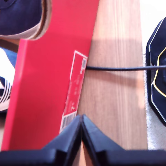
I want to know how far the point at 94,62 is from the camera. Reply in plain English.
The point at 94,62 appears at a camera distance of 0.201 metres.
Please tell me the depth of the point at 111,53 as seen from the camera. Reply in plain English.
The camera is separated from the point at 111,53 by 0.194 metres.
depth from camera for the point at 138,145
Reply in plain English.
The point at 138,145 has a depth from the camera of 0.181 metres.
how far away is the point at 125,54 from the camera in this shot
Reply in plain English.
Along the camera's viewing axis, the point at 125,54 is 0.188 metres out.
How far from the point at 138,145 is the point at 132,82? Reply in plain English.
The distance separating the point at 132,82 and the point at 138,145 is roughly 0.073 metres.
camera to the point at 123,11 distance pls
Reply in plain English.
Looking through the camera, the point at 123,11 is about 0.190 metres away.
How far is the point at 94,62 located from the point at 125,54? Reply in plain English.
Measured point to point, the point at 94,62 and the point at 125,54 are 0.038 metres apart.
